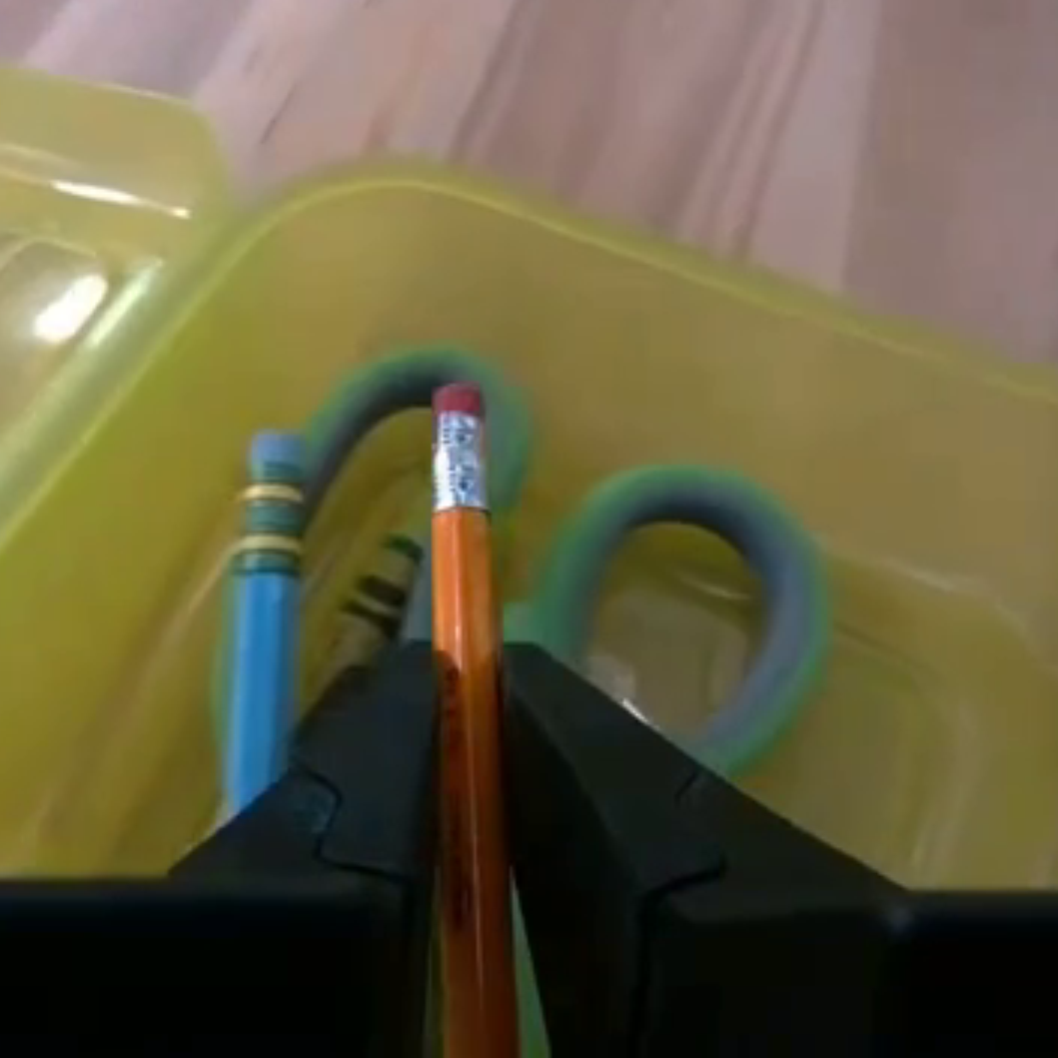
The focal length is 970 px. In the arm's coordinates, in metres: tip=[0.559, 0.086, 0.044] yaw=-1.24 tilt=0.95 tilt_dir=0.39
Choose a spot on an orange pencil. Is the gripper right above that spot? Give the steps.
Orange pencil: at (463, 534)
Spot straight below the gripper: (483, 779)
Offset right in the image ≈ -0.001 m
Offset up in the image ≈ 0.016 m
Image right, in the arm's axes = (cos(yaw), sin(yaw)) = (cos(-1.24), sin(-1.24)) = (0.325, -0.946)
Image up, in the arm's axes = (-sin(yaw), cos(yaw)) = (0.946, 0.325)
Move = offset right × image right + offset up × image up = -0.001 × (0.325, -0.946) + 0.016 × (0.946, 0.325) = (0.015, 0.006) m
Target = tip + move = (0.559, 0.086) + (0.015, 0.006) = (0.574, 0.092) m
Length of the move = √(0.015² + 0.006²) = 0.016 m
Lined up (within 0.02 m)? 0.016 < 0.02, so yes
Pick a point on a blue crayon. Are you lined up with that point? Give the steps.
Blue crayon: at (259, 591)
Spot straight below the gripper: (483, 779)
Offset right in the image ≈ -0.027 m
Offset up in the image ≈ 0.017 m
Image right, in the arm's axes = (cos(yaw), sin(yaw)) = (cos(-1.24), sin(-1.24)) = (0.325, -0.946)
Image up, in the arm's axes = (-sin(yaw), cos(yaw)) = (0.946, 0.325)
Move = offset right × image right + offset up × image up = -0.027 × (0.325, -0.946) + 0.017 × (0.946, 0.325) = (0.007, 0.031) m
Target = tip + move = (0.559, 0.086) + (0.007, 0.031) = (0.566, 0.117) m
Length of the move = √(0.007² + 0.031²) = 0.032 m
Lined up (within 0.02 m)? 0.032 ≥ 0.02, so no
